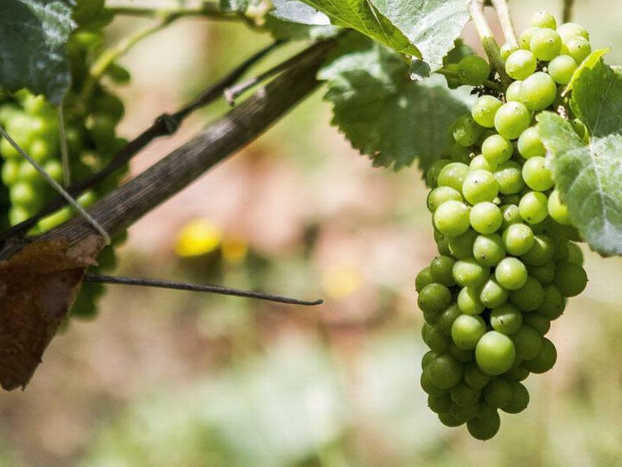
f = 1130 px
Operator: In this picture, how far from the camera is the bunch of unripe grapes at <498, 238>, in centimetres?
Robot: About 35.9 cm from the camera.
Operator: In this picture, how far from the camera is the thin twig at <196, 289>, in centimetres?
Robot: About 38.9 cm from the camera.
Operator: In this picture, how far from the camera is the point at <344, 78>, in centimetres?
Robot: About 44.7 cm from the camera.
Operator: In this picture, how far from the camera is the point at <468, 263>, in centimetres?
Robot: About 36.0 cm from the camera.
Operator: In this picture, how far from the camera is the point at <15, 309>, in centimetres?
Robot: About 38.7 cm from the camera.
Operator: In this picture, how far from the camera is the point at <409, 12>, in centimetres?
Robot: About 38.3 cm from the camera.
